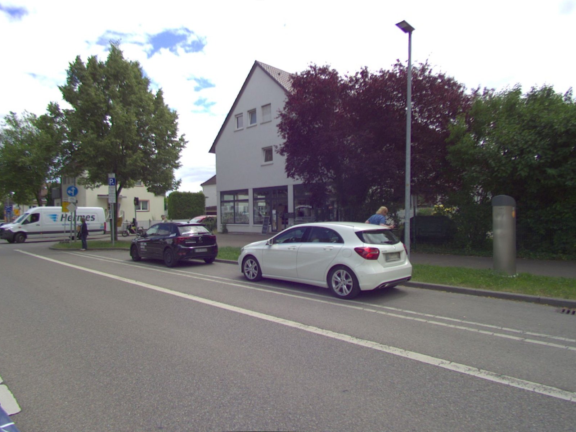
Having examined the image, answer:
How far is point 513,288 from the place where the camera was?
7.20 m

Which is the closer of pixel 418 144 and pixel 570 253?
pixel 570 253

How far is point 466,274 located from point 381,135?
21.5ft

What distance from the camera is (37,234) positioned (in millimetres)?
25211

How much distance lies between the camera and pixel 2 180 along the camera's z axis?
101 ft

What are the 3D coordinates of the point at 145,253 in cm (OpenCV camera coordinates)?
(-504, 131, 1235)

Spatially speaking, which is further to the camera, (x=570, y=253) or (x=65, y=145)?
(x=65, y=145)

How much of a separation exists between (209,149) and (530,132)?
2150cm

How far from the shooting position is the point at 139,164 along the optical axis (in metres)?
19.1

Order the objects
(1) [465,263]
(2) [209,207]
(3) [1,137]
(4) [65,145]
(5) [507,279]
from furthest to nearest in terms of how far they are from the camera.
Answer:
(2) [209,207] → (3) [1,137] → (4) [65,145] → (1) [465,263] → (5) [507,279]

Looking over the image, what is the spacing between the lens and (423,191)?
1281 cm

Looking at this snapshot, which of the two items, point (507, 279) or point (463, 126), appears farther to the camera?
point (463, 126)

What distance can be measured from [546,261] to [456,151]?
3916 millimetres

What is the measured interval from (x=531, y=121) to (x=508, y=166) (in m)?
1.48

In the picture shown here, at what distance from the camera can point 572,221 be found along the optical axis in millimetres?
10506

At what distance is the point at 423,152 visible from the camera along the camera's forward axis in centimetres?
1280

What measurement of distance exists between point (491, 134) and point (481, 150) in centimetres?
184

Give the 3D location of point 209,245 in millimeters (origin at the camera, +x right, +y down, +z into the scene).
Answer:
(-2599, 951, 11669)

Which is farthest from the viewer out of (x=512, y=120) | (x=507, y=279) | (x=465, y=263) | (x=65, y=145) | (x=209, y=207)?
(x=209, y=207)

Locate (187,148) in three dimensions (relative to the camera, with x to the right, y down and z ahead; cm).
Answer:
(-674, -439, 2353)

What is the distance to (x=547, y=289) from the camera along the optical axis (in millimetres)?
7079

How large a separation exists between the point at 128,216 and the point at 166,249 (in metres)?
30.7

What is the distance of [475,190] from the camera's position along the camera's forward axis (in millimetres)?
13178
